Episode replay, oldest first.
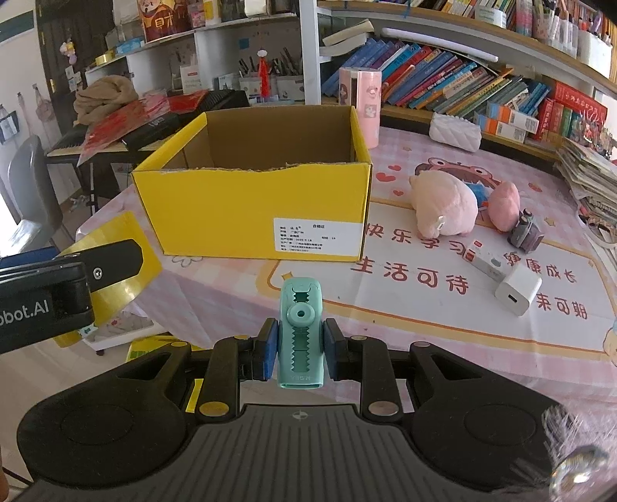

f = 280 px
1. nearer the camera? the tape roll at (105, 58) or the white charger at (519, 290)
the white charger
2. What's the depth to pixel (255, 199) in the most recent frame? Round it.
roughly 26 cm
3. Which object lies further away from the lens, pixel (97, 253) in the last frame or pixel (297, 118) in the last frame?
pixel (297, 118) in the last frame
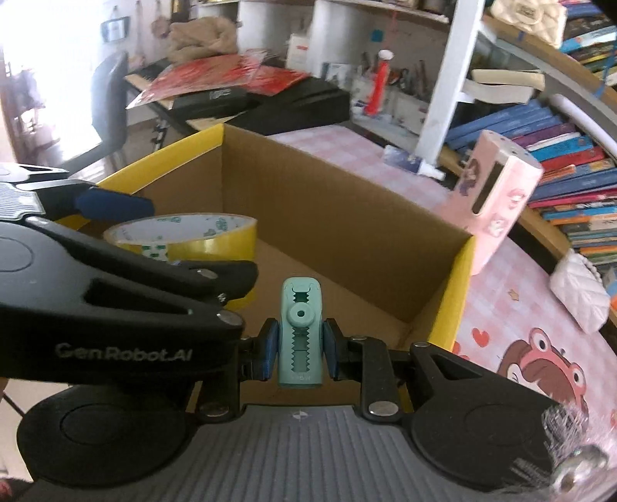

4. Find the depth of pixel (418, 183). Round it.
roughly 44 cm
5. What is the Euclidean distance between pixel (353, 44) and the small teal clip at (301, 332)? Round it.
roughly 86 cm
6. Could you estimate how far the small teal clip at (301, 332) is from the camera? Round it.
roughly 12 cm
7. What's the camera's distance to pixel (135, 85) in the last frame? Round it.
roughly 73 cm
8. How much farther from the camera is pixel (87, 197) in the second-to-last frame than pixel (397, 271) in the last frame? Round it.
179 cm
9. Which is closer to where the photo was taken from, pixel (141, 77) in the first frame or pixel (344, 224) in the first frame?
pixel (344, 224) in the first frame
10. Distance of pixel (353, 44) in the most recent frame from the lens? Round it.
roughly 66 cm
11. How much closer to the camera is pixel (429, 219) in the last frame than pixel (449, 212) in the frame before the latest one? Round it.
9 cm
